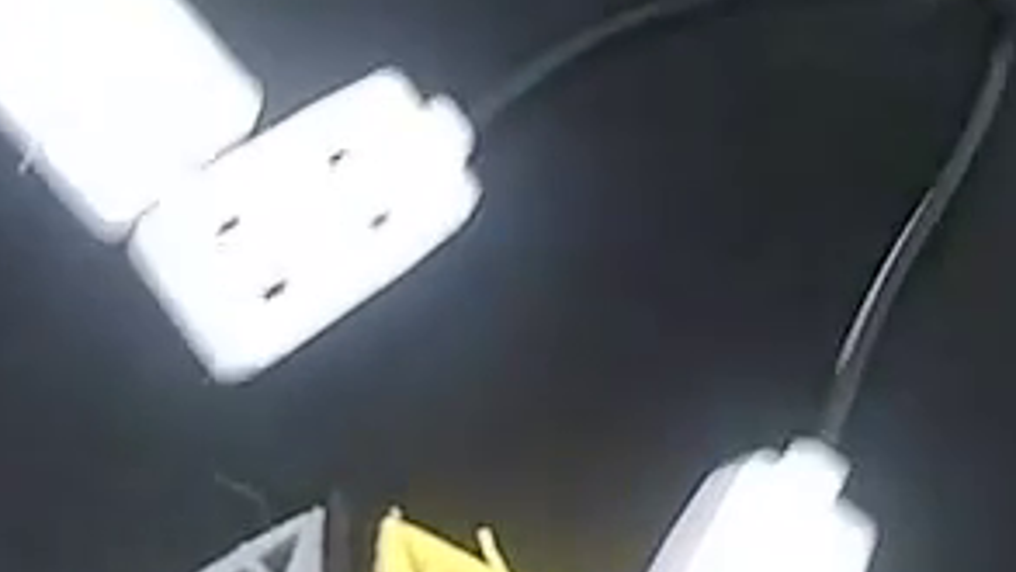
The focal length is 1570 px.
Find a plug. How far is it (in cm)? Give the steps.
Position in the image: (265, 247)
Endpoints: (169, 311), (460, 116)
Span in the image = sqrt((460 - 169)^2 + (311 - 116)^2) = 350 px
Physical span ≈ 5.8 cm
Distance = focal length * physical span / span in the image = 1570 * 5.8 / 350 = 26.0 cm
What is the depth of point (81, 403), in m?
0.247
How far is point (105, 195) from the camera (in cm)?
23.7
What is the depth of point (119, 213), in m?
0.239
